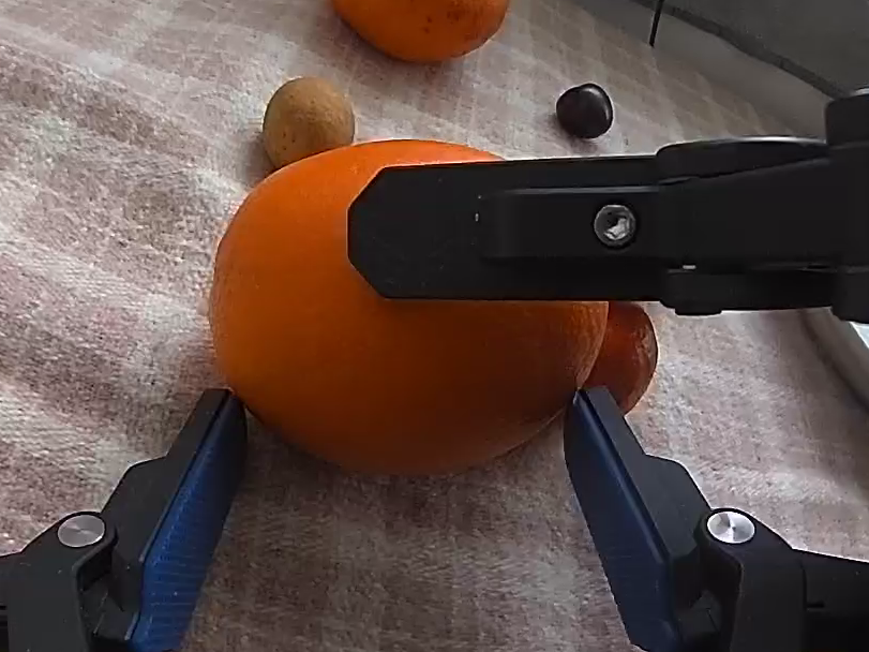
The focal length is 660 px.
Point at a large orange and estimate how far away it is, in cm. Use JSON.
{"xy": [374, 385], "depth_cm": 9.9}
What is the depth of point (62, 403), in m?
0.112
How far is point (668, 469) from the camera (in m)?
0.089
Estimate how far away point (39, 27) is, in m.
0.179
